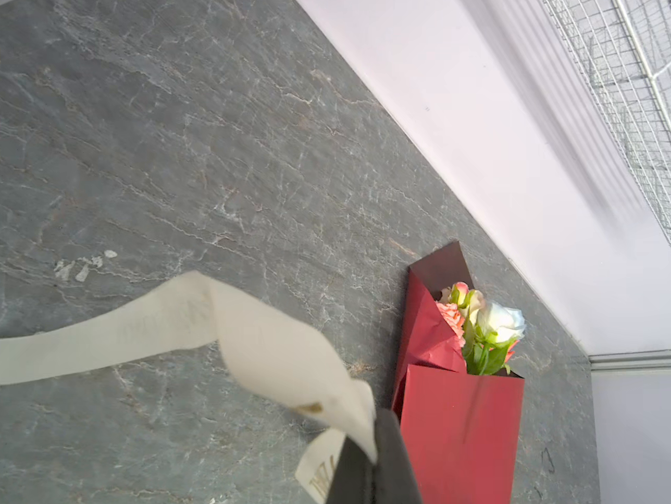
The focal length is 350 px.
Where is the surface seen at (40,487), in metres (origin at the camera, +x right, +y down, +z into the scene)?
(-0.175, 0.130, 0.234)

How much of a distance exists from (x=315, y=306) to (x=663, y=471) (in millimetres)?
835

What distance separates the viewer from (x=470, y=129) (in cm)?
56.2

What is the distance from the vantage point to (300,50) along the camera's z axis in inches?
18.47

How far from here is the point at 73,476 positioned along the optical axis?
0.801 ft

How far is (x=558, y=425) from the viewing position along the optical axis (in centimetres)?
65.4

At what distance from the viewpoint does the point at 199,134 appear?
13.80 inches

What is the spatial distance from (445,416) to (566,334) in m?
0.580

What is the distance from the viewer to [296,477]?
1.076 ft

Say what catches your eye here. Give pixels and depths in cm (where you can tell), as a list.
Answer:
- bouquet (460,442): 41.2 cm
- ribbon (238,327)

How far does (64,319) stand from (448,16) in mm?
523

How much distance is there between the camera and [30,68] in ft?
0.923

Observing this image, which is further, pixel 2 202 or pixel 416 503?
pixel 2 202

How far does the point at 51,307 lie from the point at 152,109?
6.80 inches

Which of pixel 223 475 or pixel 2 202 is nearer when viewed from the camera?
pixel 2 202

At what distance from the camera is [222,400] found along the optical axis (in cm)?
30.6

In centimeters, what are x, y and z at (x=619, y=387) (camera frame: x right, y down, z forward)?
(69.3, 30.9, 81.3)

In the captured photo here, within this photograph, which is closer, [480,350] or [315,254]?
[315,254]
